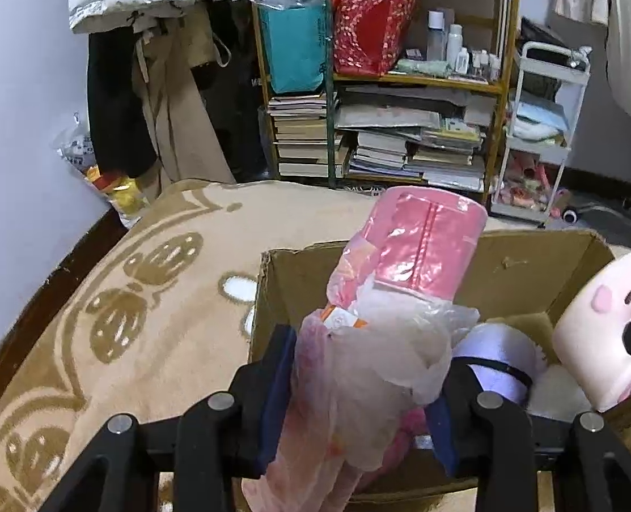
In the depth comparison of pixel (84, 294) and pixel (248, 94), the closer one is pixel (84, 294).
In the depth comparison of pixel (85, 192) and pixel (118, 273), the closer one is pixel (118, 273).
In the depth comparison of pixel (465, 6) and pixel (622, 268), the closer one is pixel (622, 268).
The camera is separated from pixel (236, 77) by 99 centimetres.
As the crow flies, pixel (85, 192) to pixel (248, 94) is 64 centimetres.
